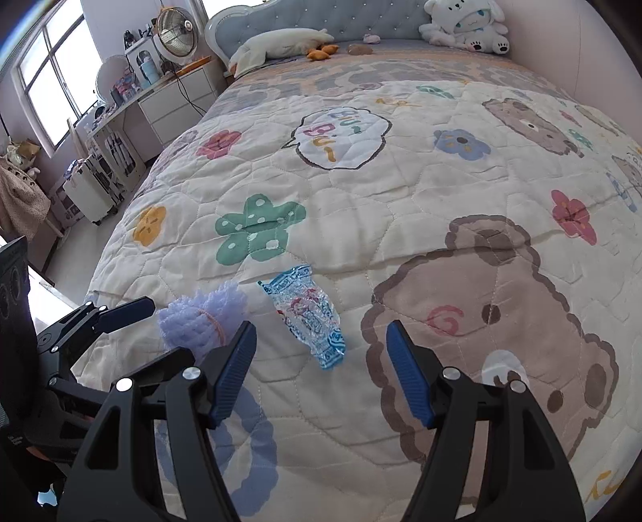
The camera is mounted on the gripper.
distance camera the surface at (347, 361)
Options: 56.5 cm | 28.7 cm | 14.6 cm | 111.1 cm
14.6 cm
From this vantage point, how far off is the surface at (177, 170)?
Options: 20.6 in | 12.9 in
12.9 in
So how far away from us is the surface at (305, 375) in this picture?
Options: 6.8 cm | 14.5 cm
14.5 cm
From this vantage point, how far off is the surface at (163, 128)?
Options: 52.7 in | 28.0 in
52.7 in
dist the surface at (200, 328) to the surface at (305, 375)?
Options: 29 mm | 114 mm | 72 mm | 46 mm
72 mm
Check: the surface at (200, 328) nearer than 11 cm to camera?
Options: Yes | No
No
